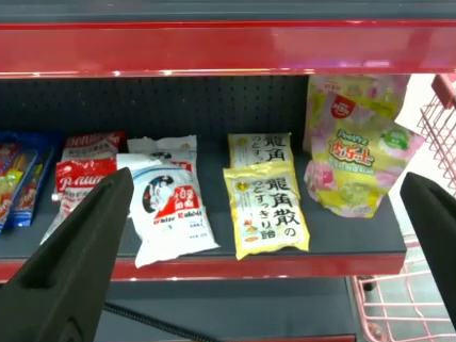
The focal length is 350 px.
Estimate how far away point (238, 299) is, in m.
0.93
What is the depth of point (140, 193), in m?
0.59
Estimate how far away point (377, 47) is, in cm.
26.6
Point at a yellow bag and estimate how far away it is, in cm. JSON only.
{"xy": [266, 207], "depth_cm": 61.8}
